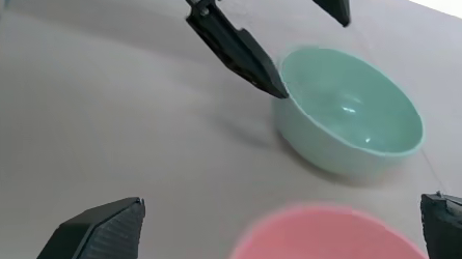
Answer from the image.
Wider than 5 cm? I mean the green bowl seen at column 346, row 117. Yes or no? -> yes
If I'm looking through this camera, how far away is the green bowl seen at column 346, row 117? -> 378 mm
